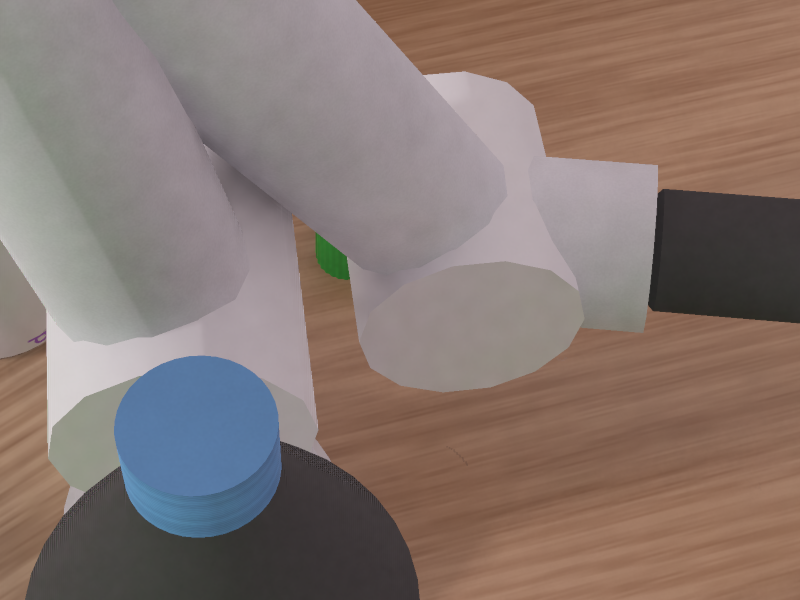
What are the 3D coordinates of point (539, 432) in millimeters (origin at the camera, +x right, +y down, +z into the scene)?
(57, 54, 662)

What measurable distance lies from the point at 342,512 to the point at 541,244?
0.22m

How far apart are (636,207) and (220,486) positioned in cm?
29.3

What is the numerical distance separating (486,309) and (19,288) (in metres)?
0.20

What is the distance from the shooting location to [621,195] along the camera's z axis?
0.56 meters

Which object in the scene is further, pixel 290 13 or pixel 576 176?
pixel 576 176

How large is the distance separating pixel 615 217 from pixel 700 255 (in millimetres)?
32

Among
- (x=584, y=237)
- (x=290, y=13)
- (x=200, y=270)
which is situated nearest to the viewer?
(x=290, y=13)

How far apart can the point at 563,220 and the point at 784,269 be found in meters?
0.08

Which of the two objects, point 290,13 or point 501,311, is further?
point 501,311

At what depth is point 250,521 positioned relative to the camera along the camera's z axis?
30.5 cm

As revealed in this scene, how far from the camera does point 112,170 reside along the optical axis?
1.311ft

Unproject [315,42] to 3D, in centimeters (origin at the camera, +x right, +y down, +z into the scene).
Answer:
(-2.2, -6.8, 42.9)

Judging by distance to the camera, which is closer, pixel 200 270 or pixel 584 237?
pixel 200 270

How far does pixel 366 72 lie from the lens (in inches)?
17.92

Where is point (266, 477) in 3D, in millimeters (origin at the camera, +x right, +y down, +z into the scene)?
(-24, 33, 299)

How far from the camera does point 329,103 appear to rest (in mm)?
446

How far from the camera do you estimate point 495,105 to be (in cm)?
57.8

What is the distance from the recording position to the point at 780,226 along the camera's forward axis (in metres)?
0.56

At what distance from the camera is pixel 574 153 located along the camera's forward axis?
74.9cm

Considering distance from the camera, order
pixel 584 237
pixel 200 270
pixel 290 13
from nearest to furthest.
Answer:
1. pixel 290 13
2. pixel 200 270
3. pixel 584 237

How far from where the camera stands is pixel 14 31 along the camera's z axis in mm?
356

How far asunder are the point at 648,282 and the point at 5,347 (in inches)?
10.62
